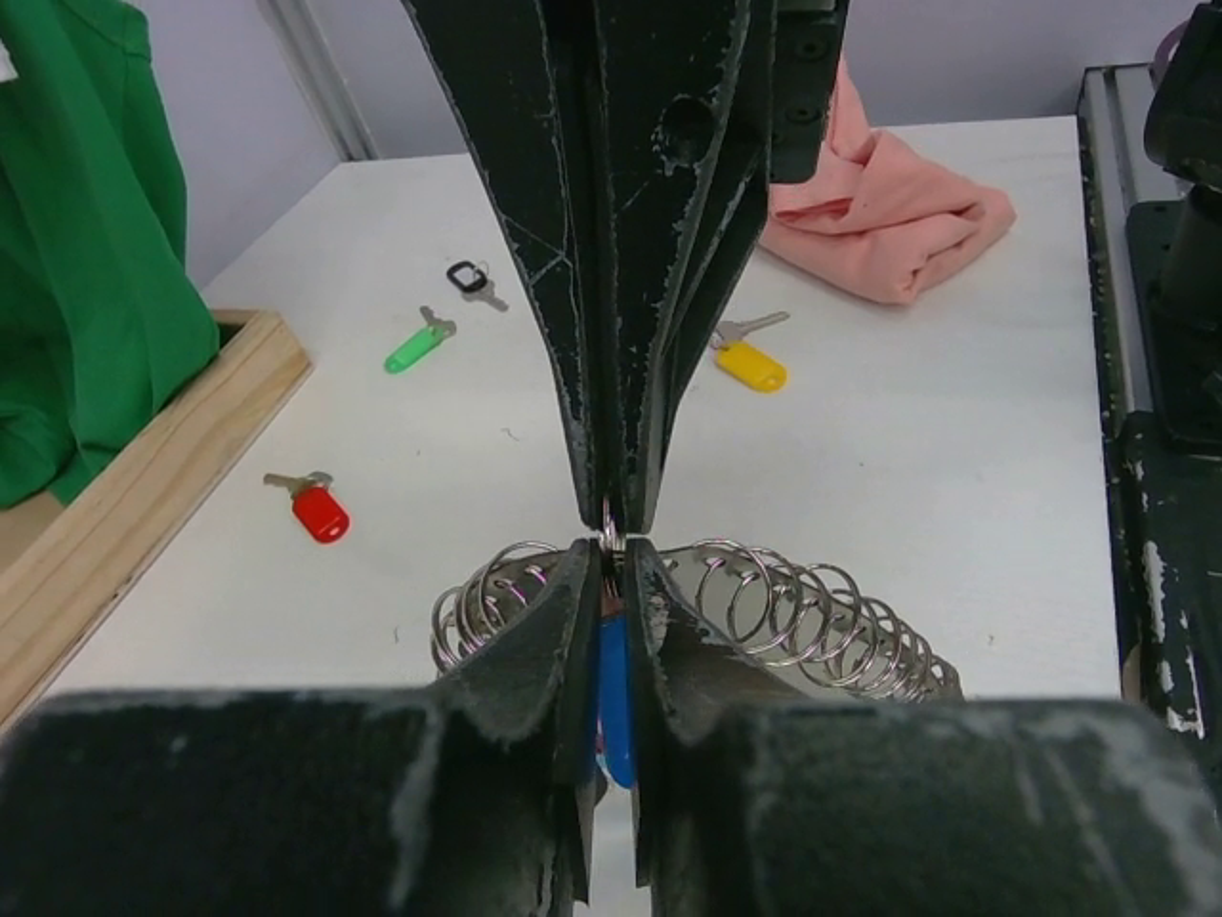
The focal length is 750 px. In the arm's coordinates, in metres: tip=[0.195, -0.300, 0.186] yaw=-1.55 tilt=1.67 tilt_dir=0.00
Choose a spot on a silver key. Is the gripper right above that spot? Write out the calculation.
Silver key: at (736, 329)
Going straight down, the gripper lands at: (610, 553)
Error right in the image ≈ 0.034 m
Error up in the image ≈ 0.287 m
Image right, in the arm's axes = (cos(yaw), sin(yaw)) = (cos(-1.55), sin(-1.55)) = (0.021, -1.000)
Image up, in the arm's axes = (-sin(yaw), cos(yaw)) = (1.000, 0.021)
Move = error right * image right + error up * image up = 0.034 * (0.021, -1.000) + 0.287 * (1.000, 0.021) = (0.288, -0.028) m
Target = tip + move = (0.195, -0.300) + (0.288, -0.028) = (0.483, -0.328) m
Length of the move = sqrt(0.288^2 + (-0.028)^2) = 0.289 m
Lined up (within 0.02 m)? 0.289 >= 0.02, so no
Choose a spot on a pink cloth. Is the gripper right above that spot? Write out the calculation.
Pink cloth: at (884, 224)
Going straight down, the gripper lands at: (610, 553)
Error right in the image ≈ 0.132 m
Error up in the image ≈ 0.318 m
Image right, in the arm's axes = (cos(yaw), sin(yaw)) = (cos(-1.55), sin(-1.55)) = (0.021, -1.000)
Image up, in the arm's axes = (-sin(yaw), cos(yaw)) = (1.000, 0.021)
Move = error right * image right + error up * image up = 0.132 * (0.021, -1.000) + 0.318 * (1.000, 0.021) = (0.321, -0.125) m
Target = tip + move = (0.195, -0.300) + (0.321, -0.125) = (0.516, -0.425) m
Length of the move = sqrt(0.321^2 + (-0.125)^2) = 0.344 m
Lined up (within 0.02 m)? 0.344 >= 0.02, so no
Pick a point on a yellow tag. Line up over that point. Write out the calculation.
Yellow tag: at (749, 363)
Going straight down, the gripper lands at: (610, 553)
Error right in the image ≈ 0.038 m
Error up in the image ≈ 0.251 m
Image right, in the arm's axes = (cos(yaw), sin(yaw)) = (cos(-1.55), sin(-1.55)) = (0.021, -1.000)
Image up, in the arm's axes = (-sin(yaw), cos(yaw)) = (1.000, 0.021)
Move = error right * image right + error up * image up = 0.038 * (0.021, -1.000) + 0.251 * (1.000, 0.021) = (0.252, -0.033) m
Target = tip + move = (0.195, -0.300) + (0.252, -0.033) = (0.447, -0.333) m
Length of the move = sqrt(0.252^2 + (-0.033)^2) = 0.254 m
Lined up before the move (within 0.02 m)? 0.254 >= 0.02, so no
